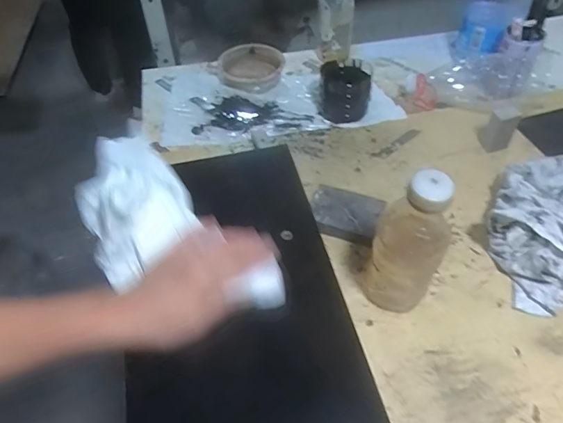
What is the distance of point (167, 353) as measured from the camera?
405 mm

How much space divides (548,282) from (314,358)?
12.23 inches

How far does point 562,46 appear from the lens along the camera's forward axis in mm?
1054

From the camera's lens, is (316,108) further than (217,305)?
Yes

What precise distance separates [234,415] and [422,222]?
26.4 cm

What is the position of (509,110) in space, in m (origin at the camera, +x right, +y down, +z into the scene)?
(0.345, -0.152, 0.686)

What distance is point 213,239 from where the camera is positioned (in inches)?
18.07

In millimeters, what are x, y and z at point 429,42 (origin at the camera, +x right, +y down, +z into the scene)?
(319, -363, 973)

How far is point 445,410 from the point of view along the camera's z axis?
484mm

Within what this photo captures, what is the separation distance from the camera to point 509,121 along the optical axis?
68.9 centimetres

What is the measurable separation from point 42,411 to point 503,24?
1.519 m

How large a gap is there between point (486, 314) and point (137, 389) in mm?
406

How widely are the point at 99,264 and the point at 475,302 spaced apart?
0.443m

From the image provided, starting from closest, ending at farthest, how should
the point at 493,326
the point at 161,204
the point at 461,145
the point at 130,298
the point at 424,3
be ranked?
the point at 130,298, the point at 161,204, the point at 493,326, the point at 461,145, the point at 424,3

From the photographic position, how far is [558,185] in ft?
2.097

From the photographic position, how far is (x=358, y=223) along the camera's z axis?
1.995 ft

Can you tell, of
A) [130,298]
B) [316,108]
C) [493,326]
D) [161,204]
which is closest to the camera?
[130,298]

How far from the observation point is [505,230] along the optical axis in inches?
22.51

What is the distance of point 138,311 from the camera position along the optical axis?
39.8 centimetres

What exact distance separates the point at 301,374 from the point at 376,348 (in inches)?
4.48

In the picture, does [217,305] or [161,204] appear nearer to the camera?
[217,305]

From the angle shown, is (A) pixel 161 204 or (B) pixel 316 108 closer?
(A) pixel 161 204

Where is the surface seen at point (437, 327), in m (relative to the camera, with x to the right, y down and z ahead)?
(0.187, 0.139, 0.542)
